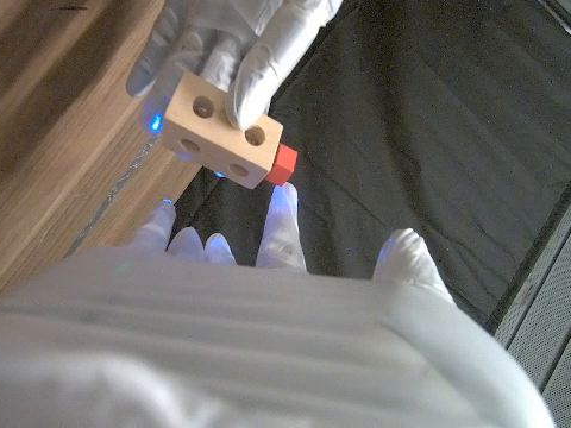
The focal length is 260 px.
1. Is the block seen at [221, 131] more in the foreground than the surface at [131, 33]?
yes
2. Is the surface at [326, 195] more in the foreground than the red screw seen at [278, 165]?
no
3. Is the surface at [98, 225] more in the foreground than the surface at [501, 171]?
yes
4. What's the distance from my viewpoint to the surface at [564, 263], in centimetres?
139.5
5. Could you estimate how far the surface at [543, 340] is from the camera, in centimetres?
132.0
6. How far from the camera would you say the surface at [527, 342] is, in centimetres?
131.0
